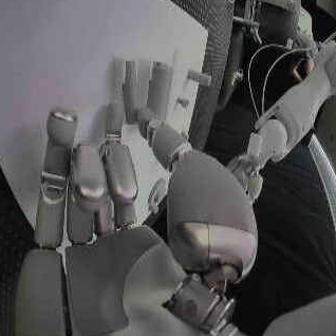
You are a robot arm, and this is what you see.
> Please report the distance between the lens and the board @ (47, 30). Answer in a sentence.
The distance from the camera to the board @ (47, 30) comes out to 49 millimetres.
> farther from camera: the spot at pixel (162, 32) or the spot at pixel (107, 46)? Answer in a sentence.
In terms of distance to the camera, between the spot at pixel (162, 32) and the spot at pixel (107, 46) the larger belongs to the spot at pixel (162, 32).
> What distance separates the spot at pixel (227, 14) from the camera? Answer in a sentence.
Measured from the camera, the spot at pixel (227, 14) is 366 millimetres away.
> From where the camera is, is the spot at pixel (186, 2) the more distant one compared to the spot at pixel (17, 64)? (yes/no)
yes
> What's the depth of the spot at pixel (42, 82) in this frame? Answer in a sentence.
In camera coordinates, the spot at pixel (42, 82) has a depth of 62 millimetres.
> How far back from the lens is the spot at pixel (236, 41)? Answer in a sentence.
In camera coordinates, the spot at pixel (236, 41) has a depth of 958 millimetres.
